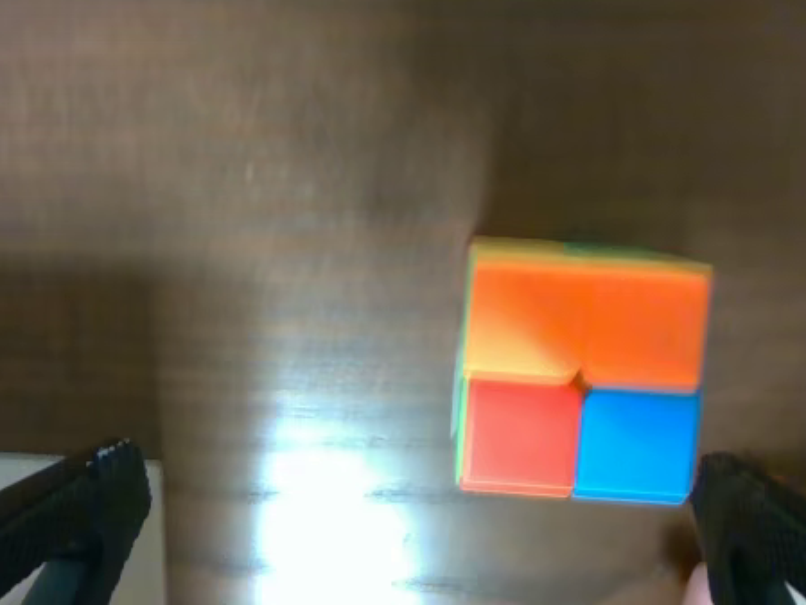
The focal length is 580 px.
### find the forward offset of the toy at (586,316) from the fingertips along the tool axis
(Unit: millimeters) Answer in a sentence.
Only counting the approach direction, the toy at (586,316) is forward of the fingertip plane by 34 millimeters.

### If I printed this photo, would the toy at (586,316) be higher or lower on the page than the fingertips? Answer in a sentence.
The toy at (586,316) is higher in the photo.

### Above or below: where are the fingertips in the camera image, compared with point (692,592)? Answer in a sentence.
In the camera image, the fingertips are above point (692,592).

